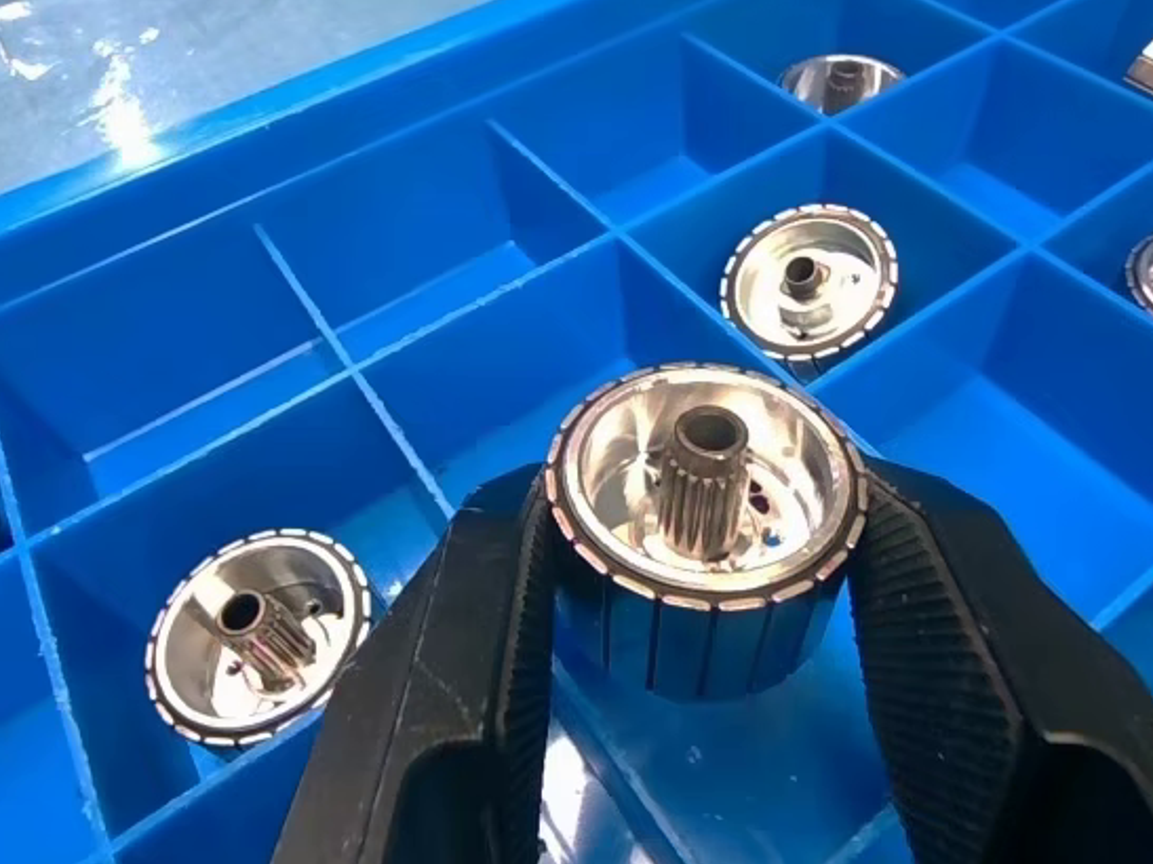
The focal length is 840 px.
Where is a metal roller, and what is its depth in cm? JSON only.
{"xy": [707, 492], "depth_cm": 8.5}
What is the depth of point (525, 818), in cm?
6.7
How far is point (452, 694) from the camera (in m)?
0.062
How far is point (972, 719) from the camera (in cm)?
6.4
